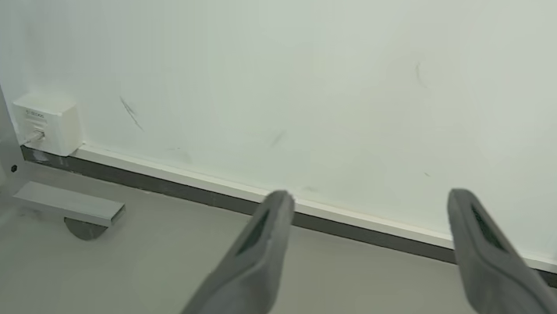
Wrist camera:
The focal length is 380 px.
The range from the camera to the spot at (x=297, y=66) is 60.5 cm.
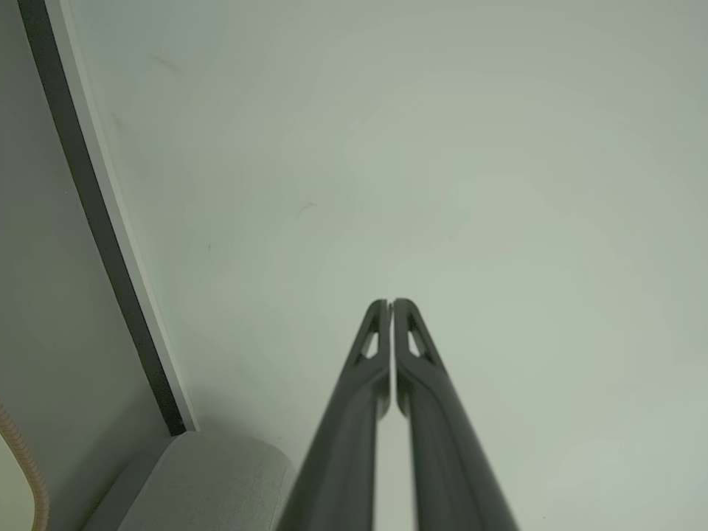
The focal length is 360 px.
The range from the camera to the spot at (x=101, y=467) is 64.1 cm.
